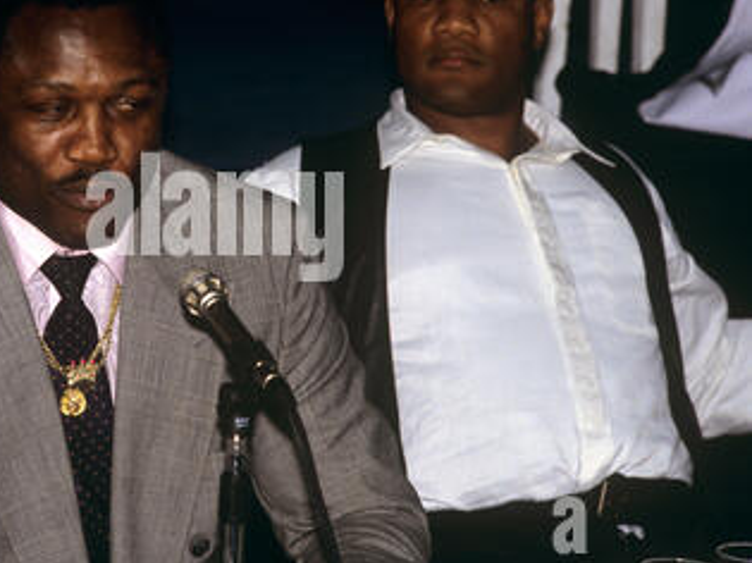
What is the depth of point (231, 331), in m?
2.342
